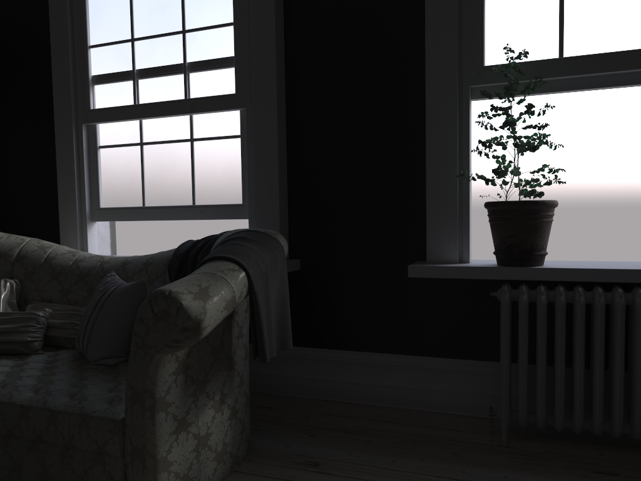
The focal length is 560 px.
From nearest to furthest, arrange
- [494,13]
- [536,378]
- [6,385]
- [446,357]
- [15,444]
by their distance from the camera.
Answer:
[15,444], [6,385], [536,378], [494,13], [446,357]

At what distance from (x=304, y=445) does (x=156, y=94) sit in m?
2.55

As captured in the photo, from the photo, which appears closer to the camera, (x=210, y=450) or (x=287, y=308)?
(x=210, y=450)

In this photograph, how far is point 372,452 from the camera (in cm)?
280

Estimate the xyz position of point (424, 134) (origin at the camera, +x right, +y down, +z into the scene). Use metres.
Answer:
(0.62, -0.70, 3.30)

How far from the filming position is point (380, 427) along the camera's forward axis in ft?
10.3

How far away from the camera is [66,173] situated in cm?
414

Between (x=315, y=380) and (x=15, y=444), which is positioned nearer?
(x=15, y=444)

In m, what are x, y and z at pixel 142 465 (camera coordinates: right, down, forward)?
(-0.68, 0.81, 2.11)

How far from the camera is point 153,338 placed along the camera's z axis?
2.05 meters

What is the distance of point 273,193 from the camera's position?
3530mm

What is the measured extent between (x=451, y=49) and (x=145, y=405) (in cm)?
240

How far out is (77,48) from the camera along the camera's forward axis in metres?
4.06

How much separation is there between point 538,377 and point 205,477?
1679 mm

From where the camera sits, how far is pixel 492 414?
3.00m

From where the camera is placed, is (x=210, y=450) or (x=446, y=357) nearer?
(x=210, y=450)

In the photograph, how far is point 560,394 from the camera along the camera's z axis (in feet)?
9.06

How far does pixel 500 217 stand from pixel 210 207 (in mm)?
1929

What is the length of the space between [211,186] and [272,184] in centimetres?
53

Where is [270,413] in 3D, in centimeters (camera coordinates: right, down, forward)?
(-30, 99, 338)

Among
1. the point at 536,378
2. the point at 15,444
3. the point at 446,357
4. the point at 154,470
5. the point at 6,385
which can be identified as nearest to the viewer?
the point at 154,470

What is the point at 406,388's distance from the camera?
3.41 m

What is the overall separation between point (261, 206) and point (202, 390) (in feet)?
4.97
